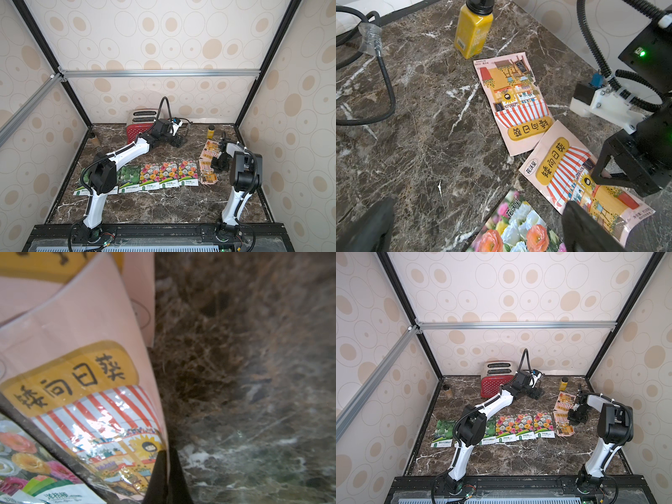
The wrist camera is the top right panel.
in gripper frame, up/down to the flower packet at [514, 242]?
Target offset 7 in down.
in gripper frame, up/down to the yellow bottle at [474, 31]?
Target offset 1 in up.
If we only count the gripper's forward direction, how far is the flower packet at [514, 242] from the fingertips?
3 in ahead.
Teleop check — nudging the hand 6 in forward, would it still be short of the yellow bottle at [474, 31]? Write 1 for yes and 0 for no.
1
